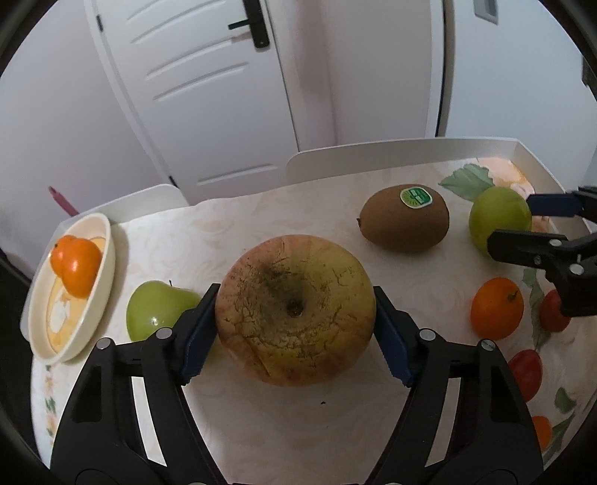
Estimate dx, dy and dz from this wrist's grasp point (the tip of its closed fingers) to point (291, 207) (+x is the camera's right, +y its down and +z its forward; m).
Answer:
(-0.004, -0.052, 0.060)

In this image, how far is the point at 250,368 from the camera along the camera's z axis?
7.5 centimetres

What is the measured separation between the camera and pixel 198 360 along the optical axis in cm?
7.1

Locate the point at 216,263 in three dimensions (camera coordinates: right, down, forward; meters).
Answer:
(-0.062, 0.027, 0.168)

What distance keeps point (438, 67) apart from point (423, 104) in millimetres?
59

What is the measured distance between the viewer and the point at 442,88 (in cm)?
19.7

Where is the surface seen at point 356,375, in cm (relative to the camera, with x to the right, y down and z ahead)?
(3.2, 8.0, 10.3)

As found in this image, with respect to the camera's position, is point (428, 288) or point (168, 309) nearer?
point (168, 309)

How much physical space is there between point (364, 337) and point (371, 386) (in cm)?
4.9

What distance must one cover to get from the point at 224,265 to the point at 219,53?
0.966m

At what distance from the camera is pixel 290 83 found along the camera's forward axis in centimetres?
84.9

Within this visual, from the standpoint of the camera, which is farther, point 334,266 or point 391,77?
point 391,77

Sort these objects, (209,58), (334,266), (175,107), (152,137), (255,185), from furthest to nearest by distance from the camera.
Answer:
(255,185) → (152,137) → (175,107) → (209,58) → (334,266)

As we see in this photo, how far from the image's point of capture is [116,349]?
0.192 ft

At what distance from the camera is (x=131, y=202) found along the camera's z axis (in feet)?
0.667

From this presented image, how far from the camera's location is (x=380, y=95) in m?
0.361

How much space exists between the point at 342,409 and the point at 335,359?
5.3cm

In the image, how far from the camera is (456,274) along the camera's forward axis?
0.418 feet

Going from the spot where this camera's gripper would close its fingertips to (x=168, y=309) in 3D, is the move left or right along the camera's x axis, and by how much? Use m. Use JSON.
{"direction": "left", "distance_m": 0.066}

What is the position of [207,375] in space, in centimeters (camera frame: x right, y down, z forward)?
(-5.6, 9.1, 11.3)

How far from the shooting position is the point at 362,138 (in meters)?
0.578

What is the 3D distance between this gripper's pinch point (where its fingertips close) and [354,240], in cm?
5.8

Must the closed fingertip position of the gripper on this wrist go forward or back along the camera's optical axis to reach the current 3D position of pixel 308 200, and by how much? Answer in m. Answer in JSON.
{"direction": "forward", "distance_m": 0.062}

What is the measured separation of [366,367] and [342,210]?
0.117 metres

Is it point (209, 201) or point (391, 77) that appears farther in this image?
point (391, 77)

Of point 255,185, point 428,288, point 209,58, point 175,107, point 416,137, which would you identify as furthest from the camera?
point 255,185

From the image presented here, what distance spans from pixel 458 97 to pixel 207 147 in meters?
1.118
